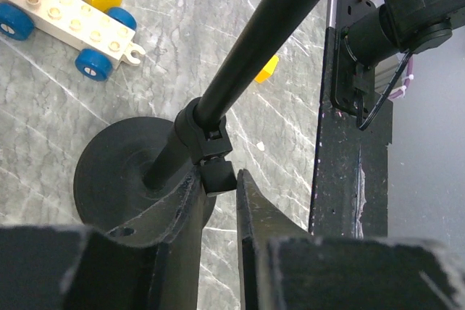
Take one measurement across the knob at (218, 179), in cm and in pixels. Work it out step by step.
Actual span ≈ 1.5 cm
Opposite edges: (213, 158), (222, 192)
Apparent span = √((222 − 213)² + (192 − 158)²) = 35 px
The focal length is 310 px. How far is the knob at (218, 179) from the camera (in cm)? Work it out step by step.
Depth = focal length × actual span / apparent span = 310 × 1.5 / 35 = 13.3 cm
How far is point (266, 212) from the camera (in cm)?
9.2
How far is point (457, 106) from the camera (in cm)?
53.8
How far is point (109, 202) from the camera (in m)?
0.240
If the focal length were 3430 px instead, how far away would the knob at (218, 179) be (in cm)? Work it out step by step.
Depth = focal length × actual span / apparent span = 3430 × 1.5 / 35 = 147.0 cm
